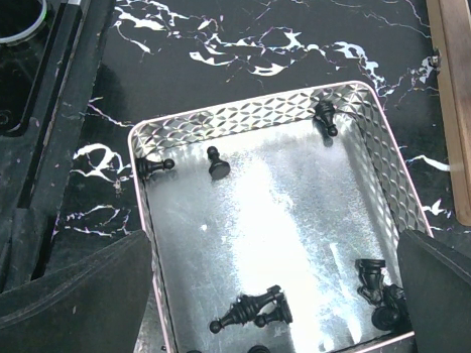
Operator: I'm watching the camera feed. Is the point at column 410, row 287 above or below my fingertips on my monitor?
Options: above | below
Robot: below
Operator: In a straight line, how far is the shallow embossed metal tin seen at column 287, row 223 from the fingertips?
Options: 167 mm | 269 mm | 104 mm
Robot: 167 mm
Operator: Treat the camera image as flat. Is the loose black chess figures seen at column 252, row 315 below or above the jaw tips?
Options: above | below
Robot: below
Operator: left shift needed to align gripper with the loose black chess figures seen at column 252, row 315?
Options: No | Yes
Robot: Yes
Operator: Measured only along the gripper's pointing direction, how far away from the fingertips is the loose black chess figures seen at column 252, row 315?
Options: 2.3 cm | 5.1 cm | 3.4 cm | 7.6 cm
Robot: 3.4 cm
